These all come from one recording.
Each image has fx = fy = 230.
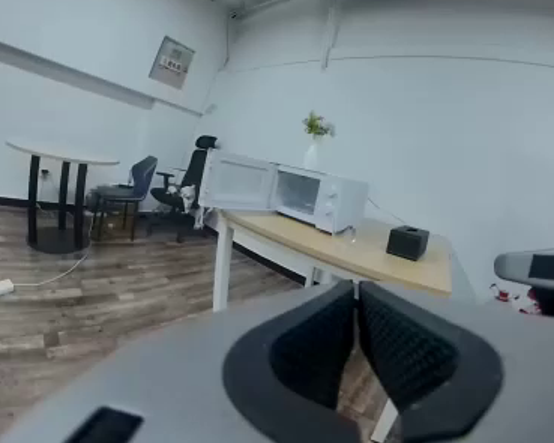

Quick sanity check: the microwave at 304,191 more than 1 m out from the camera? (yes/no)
yes
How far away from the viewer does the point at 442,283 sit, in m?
roughly 0.56 m
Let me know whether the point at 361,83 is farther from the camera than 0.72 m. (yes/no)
yes
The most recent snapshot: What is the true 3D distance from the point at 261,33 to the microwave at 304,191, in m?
roughly 2.58 m
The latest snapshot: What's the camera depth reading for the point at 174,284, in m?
roughly 1.80 m
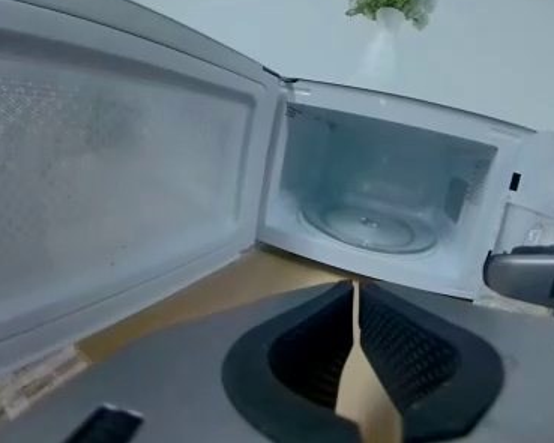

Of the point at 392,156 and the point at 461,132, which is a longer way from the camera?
the point at 392,156
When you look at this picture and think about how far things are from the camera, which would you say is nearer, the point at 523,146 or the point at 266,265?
the point at 523,146
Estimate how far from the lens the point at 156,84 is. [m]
roughly 0.16 m
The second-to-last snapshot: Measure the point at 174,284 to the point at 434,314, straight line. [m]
roughly 1.98 m
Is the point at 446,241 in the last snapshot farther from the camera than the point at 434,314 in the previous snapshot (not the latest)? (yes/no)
yes
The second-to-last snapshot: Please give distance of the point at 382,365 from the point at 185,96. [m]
roughly 3.50 m
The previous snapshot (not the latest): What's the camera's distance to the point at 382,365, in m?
roughly 0.09 m
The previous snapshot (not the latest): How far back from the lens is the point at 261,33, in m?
roughly 2.49 m
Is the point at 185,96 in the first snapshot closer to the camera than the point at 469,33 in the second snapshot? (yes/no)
no
